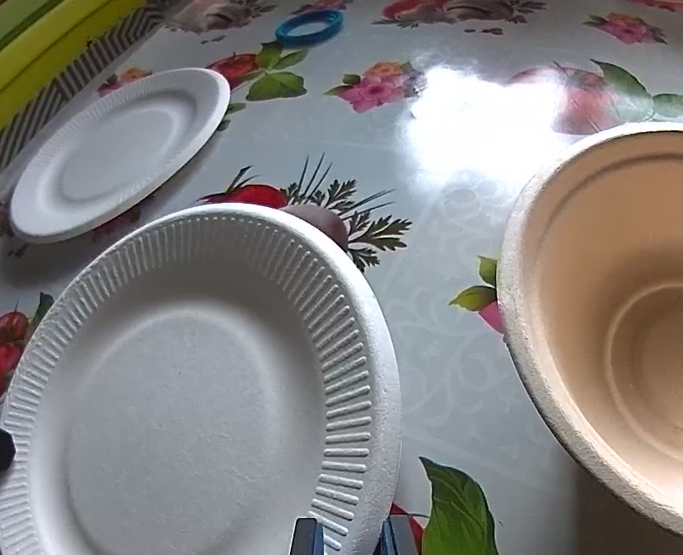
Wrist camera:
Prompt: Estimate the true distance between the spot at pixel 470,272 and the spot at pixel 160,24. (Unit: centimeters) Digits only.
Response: 57.1

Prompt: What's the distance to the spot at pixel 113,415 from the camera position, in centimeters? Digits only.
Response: 17.9

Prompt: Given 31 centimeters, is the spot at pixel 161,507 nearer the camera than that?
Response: yes

